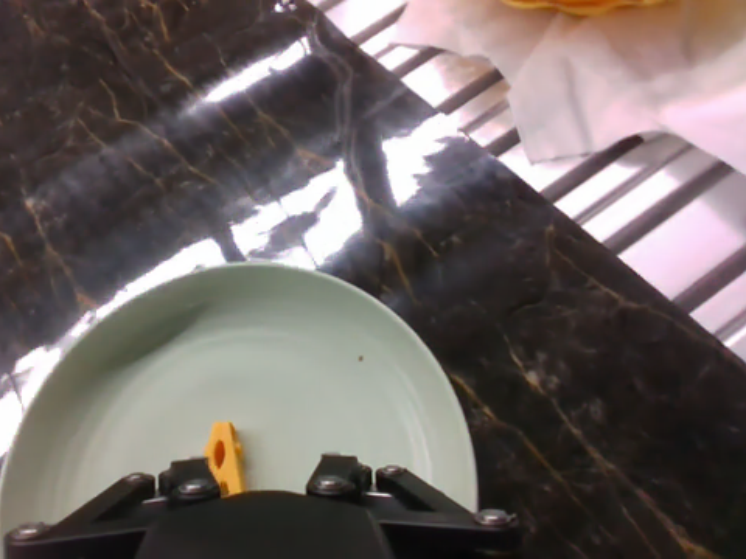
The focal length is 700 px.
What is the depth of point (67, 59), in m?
0.479
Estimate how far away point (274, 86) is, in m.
0.427
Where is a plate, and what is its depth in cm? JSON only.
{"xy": [258, 347], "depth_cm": 33.5}
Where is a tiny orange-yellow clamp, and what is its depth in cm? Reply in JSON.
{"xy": [224, 449], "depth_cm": 31.1}
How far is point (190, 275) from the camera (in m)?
0.333
